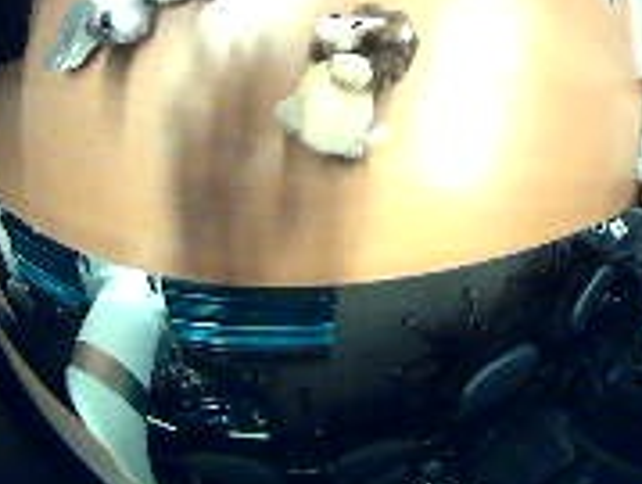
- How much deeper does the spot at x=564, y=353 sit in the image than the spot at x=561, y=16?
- 1120 mm.
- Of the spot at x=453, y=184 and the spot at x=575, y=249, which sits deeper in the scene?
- The spot at x=575, y=249.
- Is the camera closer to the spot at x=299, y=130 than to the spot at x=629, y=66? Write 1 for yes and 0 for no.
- 1
